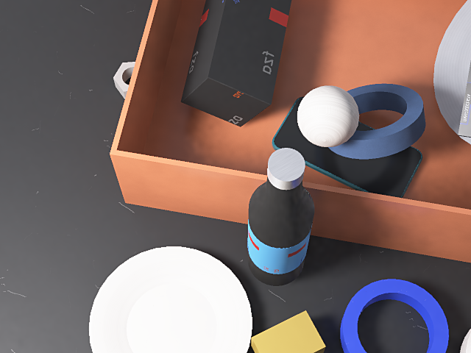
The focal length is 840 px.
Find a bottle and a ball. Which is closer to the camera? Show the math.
Bottle: at (280, 220), depth ≈ 73.5 cm
Ball: at (328, 116), depth ≈ 82.0 cm
Depths: 73.5 < 82.0
Closer to the camera: bottle
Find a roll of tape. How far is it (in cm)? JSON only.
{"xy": [391, 134], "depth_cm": 85.2}
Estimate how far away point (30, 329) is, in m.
0.861
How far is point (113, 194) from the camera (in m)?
0.923
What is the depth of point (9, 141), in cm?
95.1
